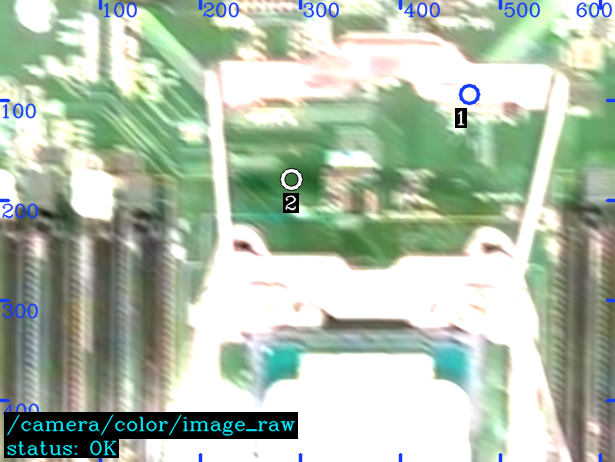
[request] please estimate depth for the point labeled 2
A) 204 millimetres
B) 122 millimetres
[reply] A
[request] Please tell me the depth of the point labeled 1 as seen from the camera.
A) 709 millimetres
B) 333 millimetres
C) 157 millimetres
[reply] C
